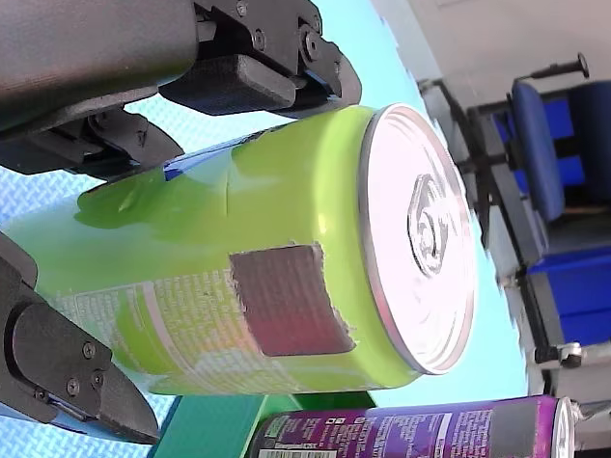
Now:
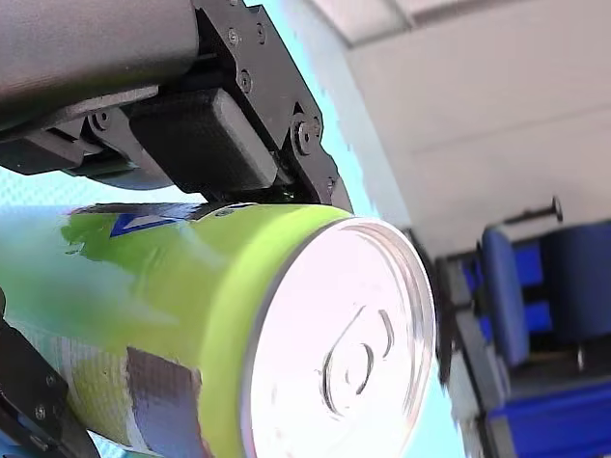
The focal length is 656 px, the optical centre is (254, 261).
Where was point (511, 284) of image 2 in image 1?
[543, 138]
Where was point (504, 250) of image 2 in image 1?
[534, 103]
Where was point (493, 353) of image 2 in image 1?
[530, 206]
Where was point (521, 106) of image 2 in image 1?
out of view
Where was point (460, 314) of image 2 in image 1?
[496, 167]
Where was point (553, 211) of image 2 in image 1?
[579, 68]
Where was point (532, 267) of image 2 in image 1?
[562, 121]
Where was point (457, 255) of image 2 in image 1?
[488, 107]
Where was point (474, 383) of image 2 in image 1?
[513, 234]
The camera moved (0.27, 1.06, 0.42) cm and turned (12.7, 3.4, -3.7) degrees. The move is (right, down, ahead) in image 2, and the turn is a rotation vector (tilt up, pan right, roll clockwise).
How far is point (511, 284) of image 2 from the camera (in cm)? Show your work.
Match in image 1: (543, 138)
Lens distortion: too large to triangulate
Depth ~ 200.4 cm
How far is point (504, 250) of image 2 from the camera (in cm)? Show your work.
Match in image 1: (534, 103)
Lens distortion: too large to triangulate
Depth ~ 202.5 cm
